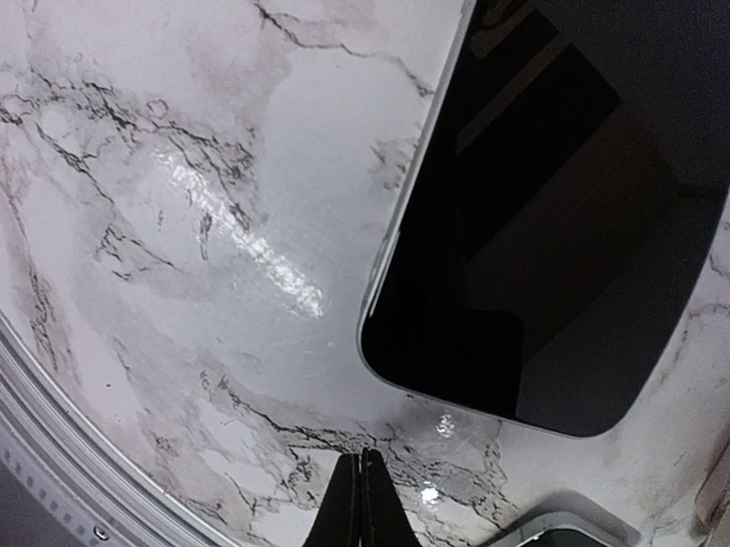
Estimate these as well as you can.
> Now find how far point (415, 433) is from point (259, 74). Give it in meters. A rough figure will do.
0.10 m
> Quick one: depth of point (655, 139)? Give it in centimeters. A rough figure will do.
7 cm
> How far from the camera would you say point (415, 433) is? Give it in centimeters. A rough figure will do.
10 cm
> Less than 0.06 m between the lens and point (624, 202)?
no
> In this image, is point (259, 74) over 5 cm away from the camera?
yes
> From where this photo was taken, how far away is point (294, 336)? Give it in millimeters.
101 mm
